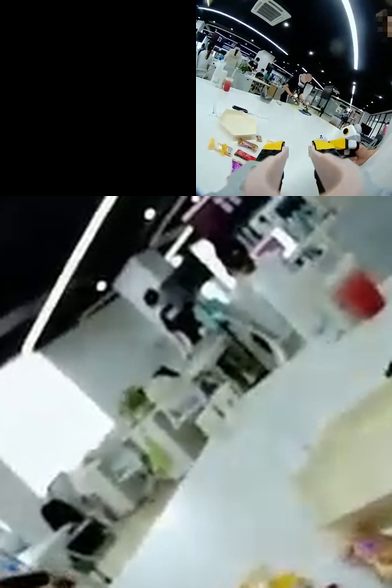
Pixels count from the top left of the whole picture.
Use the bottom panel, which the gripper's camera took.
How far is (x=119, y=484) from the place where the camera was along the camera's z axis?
4.544 m

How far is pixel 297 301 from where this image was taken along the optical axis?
0.940 m

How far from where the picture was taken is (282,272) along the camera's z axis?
925 mm

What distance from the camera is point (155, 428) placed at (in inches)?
161.20

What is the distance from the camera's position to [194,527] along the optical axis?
732 mm

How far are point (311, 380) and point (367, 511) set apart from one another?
543 mm

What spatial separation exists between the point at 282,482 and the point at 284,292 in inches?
19.50

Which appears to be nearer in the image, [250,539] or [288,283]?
[250,539]

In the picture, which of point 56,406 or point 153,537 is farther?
point 56,406

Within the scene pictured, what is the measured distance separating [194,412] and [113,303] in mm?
2910

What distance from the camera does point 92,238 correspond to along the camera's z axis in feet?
15.729

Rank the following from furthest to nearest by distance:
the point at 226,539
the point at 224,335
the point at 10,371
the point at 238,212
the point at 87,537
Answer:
the point at 10,371
the point at 224,335
the point at 238,212
the point at 87,537
the point at 226,539

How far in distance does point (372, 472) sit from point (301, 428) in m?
0.292

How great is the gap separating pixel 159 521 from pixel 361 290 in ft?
2.220

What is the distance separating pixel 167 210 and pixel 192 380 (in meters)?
3.127

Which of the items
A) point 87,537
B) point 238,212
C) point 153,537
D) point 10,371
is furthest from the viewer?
point 10,371

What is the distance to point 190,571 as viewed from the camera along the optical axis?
58.7cm

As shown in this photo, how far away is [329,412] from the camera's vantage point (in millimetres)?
670

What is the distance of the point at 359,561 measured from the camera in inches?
13.29

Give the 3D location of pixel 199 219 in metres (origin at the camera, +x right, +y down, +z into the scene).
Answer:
(0.067, -1.258, 2.888)

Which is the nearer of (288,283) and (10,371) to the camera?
(288,283)

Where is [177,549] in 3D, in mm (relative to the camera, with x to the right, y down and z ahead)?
(-26, 277, 706)

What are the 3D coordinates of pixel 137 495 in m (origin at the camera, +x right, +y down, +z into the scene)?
(-0.639, 1.173, 4.600)
